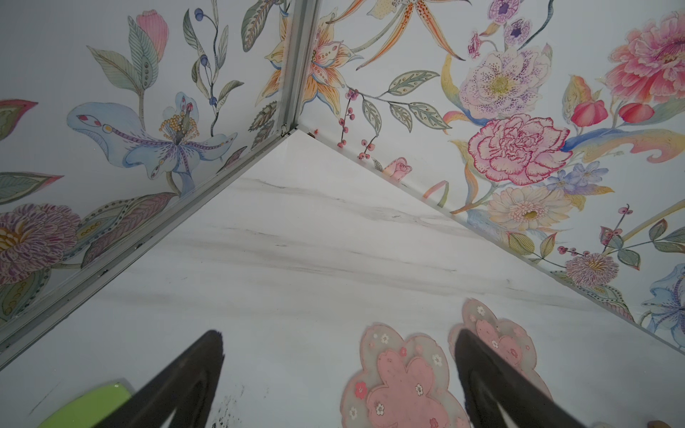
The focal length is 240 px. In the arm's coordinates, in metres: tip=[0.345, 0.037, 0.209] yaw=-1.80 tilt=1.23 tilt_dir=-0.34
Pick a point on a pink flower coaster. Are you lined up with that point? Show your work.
Pink flower coaster: at (398, 394)
Going straight down, the gripper lands at: (274, 408)
Error right in the image ≈ 0.138 m
Error up in the image ≈ 0.015 m
Image right, in the arm's axes = (cos(yaw), sin(yaw)) = (cos(-1.80), sin(-1.80)) = (-0.227, -0.974)
Image up, in the arm's axes = (-sin(yaw), cos(yaw)) = (0.974, -0.227)
Move = error right * image right + error up * image up = 0.138 * (-0.227, -0.974) + 0.015 * (0.974, -0.227) = (-0.017, -0.138) m
Target = tip + move = (0.345, 0.037) + (-0.017, -0.138) = (0.328, -0.101) m
Distance to move = sqrt((-0.017)^2 + (-0.138)^2) = 0.139 m
Lined up (within 0.02 m)? 0.139 >= 0.02, so no
